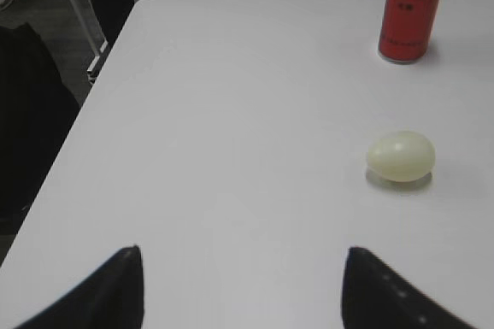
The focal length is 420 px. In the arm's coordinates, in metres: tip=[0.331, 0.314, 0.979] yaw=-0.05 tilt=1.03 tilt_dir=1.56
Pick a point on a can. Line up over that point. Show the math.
Can: at (410, 15)
Where the gripper would land: below the image
Gap right in the image ~ 0.173 m
Gap up in the image ~ 0.349 m
Image right, in the arm's axes = (cos(yaw), sin(yaw)) = (cos(-0.05), sin(-0.05)) = (0.999, -0.050)
Image up, in the arm's axes = (-sin(yaw), cos(yaw)) = (0.050, 0.999)
Move = gap right * image right + gap up * image up = 0.173 * (0.999, -0.050) + 0.349 * (0.050, 0.999) = (0.190, 0.340) m
New position = tip + move = (0.331, 0.314) + (0.190, 0.340) = (0.521, 0.654) m
Distance to move = sqrt(0.190**2 + 0.340**2) = 0.389 m
Lined up before the move (within 0.02 m)? 0.389 >= 0.02, so no
